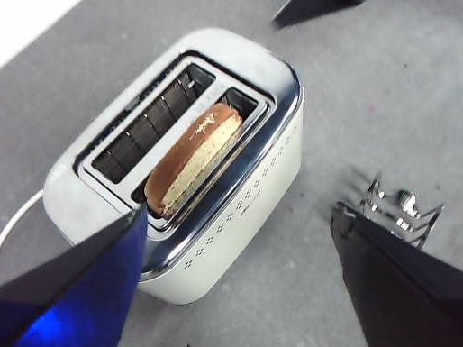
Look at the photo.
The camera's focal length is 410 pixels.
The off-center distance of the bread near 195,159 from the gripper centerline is four centimetres to the left.
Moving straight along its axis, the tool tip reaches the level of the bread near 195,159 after eighteen centimetres.
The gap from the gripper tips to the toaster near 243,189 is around twenty-three centimetres.
